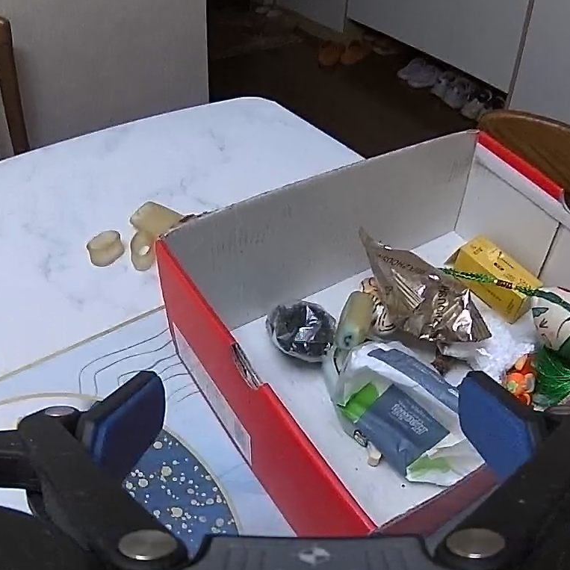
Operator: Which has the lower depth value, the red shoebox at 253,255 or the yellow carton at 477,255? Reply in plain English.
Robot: Between the red shoebox at 253,255 and the yellow carton at 477,255, the one closer to the camera is the red shoebox.
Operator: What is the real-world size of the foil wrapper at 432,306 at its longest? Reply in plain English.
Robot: Judging from the image, the foil wrapper at 432,306 is about 93 millimetres long.
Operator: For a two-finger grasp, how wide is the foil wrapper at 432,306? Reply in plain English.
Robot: A gripper closing on the foil wrapper at 432,306 needs an opening of about 47 millimetres.
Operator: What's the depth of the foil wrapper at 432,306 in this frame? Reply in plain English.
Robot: In this image, the depth of the foil wrapper at 432,306 is roughly 370 millimetres.
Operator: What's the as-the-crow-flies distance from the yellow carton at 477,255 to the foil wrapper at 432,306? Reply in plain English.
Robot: The distance from the yellow carton at 477,255 to the foil wrapper at 432,306 is 96 millimetres.
